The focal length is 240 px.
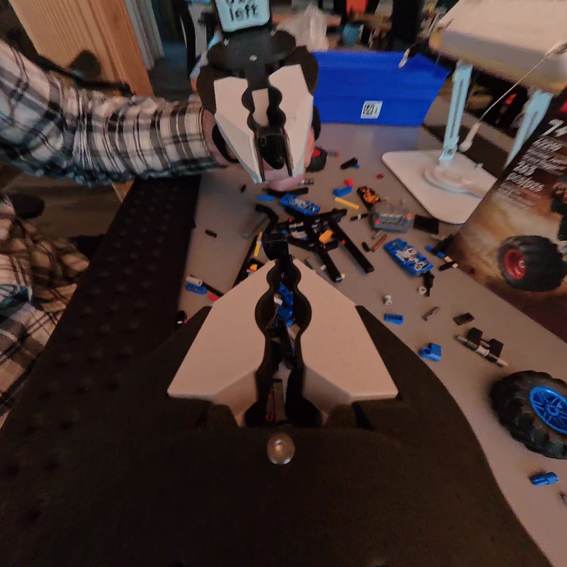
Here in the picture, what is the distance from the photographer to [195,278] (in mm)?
265

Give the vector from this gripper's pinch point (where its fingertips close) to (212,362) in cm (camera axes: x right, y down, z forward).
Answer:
(-2.2, 3.9, -8.1)

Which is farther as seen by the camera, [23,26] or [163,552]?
[23,26]

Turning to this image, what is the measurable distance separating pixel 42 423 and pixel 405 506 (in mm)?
221

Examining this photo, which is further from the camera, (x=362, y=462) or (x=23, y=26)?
(x=23, y=26)

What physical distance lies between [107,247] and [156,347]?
0.146 meters

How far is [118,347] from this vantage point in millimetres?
190

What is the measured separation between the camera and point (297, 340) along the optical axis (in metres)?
0.080

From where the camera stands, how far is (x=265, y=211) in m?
0.334

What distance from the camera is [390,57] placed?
0.624m

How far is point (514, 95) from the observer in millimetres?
1865

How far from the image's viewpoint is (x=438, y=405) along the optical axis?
61 millimetres

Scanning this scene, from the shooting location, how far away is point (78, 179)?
0.370 metres

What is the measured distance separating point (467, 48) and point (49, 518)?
51.1cm

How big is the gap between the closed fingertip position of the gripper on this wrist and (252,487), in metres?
0.121

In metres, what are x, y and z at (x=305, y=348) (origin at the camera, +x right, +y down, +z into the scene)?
(0.007, 0.021, 0.077)

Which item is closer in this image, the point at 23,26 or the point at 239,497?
the point at 239,497

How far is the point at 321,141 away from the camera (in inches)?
20.06

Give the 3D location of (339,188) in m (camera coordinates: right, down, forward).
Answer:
(0.092, -0.157, 0.392)

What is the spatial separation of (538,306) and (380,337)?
264 millimetres

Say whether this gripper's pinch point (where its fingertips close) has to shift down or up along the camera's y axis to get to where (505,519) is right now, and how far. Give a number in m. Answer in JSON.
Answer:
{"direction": "down", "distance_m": 0.058}

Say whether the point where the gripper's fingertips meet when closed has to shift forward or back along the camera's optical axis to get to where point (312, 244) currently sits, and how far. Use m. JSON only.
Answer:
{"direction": "forward", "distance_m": 0.136}

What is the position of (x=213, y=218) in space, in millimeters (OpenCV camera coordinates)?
(-97, -90, 332)

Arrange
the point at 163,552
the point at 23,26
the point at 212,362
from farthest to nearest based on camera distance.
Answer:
the point at 23,26 → the point at 212,362 → the point at 163,552

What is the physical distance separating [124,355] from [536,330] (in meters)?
0.376

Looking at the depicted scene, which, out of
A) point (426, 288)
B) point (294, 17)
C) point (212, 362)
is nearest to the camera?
point (212, 362)

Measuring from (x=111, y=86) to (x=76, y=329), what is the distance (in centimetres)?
62.5
